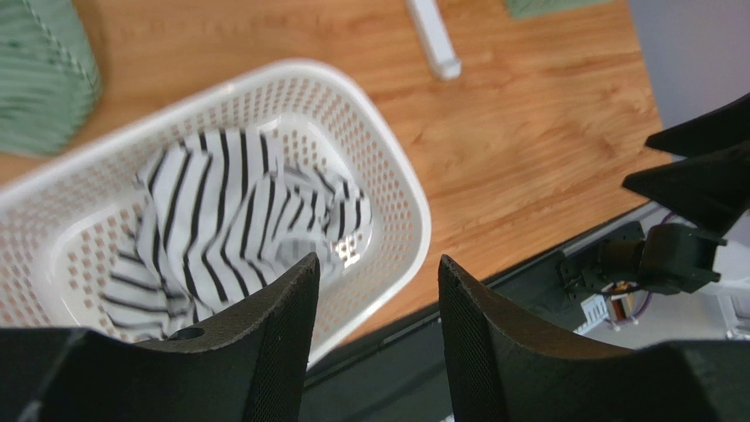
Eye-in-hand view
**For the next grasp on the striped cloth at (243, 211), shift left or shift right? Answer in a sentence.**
From the hand's current position, the striped cloth at (243, 211) is to the left.

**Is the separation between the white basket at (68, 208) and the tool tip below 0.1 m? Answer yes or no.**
no

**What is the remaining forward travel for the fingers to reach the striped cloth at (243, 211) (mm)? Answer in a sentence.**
Counting only the direction the gripper points, the striped cloth at (243, 211) is ahead of the jaw tips by 166 mm.

